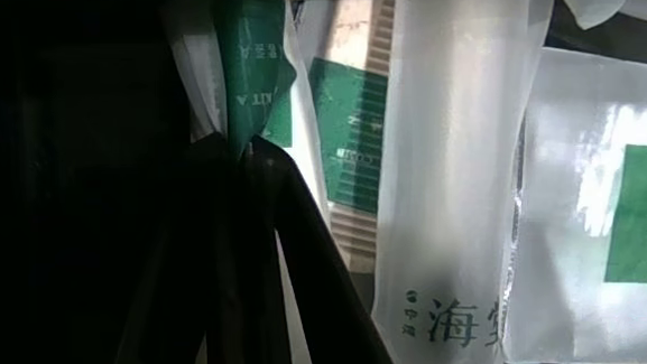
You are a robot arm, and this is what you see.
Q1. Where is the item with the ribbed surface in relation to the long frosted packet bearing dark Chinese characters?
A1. Immediately to its left.

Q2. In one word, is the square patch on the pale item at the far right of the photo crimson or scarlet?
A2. Green.

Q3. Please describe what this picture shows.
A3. The picture shows a black gripper at the left beside several pale, translucent packets, some with green sections and one printed with dark Chinese characters.

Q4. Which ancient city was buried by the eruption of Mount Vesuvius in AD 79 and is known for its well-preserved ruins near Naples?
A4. The city was Pompeii, although nearby Herculaneum was also buried.

Q5. Straight-line distance, the long packet located at x=446, y=211 to the point at x=488, y=273?
A5. 0.6 in

